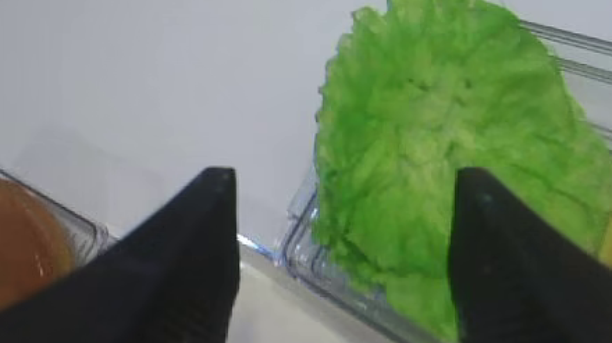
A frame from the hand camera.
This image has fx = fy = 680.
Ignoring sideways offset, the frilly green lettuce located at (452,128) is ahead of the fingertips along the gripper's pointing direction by 15cm.
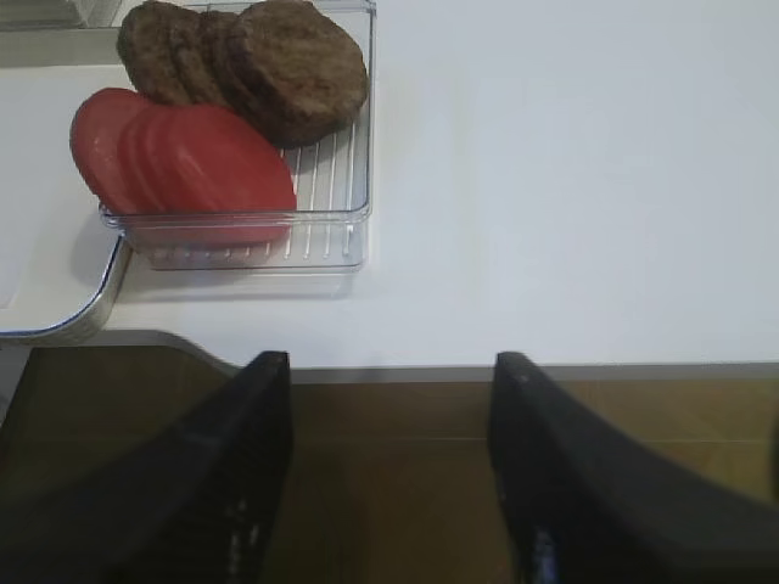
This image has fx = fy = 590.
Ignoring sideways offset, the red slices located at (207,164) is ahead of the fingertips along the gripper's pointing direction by 19cm.
